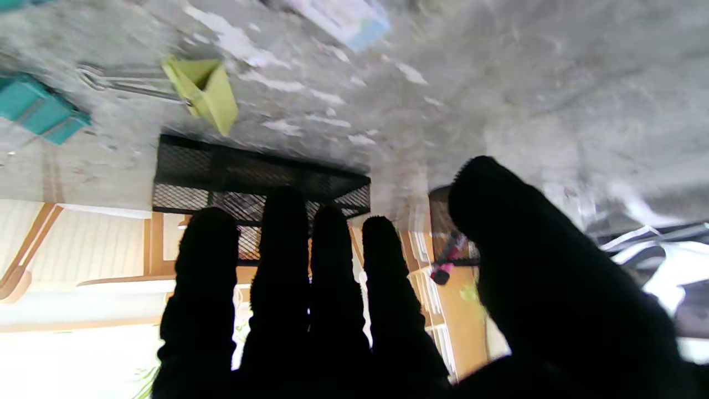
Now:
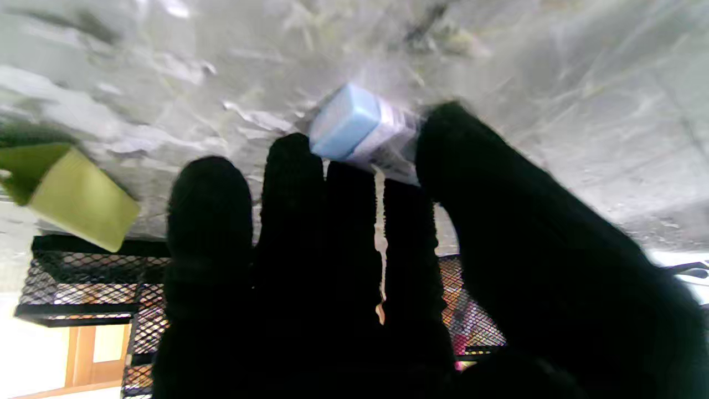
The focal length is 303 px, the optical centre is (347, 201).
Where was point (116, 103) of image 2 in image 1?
[254, 36]
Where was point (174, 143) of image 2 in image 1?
[274, 62]
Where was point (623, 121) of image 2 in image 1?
[549, 57]
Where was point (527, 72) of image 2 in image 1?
[476, 22]
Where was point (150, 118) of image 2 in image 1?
[268, 46]
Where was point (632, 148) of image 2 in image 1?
[565, 79]
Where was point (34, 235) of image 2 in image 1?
[159, 133]
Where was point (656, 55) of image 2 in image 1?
[550, 13]
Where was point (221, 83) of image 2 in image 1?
[311, 25]
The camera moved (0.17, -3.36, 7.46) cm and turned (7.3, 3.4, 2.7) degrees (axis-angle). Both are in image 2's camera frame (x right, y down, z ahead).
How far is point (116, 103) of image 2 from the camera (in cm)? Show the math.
Match in image 1: (254, 36)
Lens distortion: small
Without the rotation = (254, 36) rotated by (-7.3, -3.4, -2.7) degrees = (233, 85)
Parallax in x = 233 - 116 = 117 px
Pixels from centre = 233 - 347 = -114 px
Depth = (focal length × move right - pixels from centre × move ahead) / parallax = (303 × 0.17 - (-114) × 7.46) / 117 = (51.51 - (-850.44)) / 117 = 901.95 / 117 = 7.7 cm
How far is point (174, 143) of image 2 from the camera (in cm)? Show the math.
Match in image 1: (274, 62)
Lens distortion: small
Without the rotation = (274, 62) rotated by (-7.3, -3.4, -2.7) degrees = (253, 108)
Parallax in x = 253 - 174 = 79 px
Pixels from centre = 253 - 347 = -94 px
Depth = (focal length × move right - pixels from centre × move ahead) / parallax = (303 × 0.17 - (-94) × 7.46) / 79 = (51.51 - (-701.24)) / 79 = 752.75 / 79 = 9.5 cm
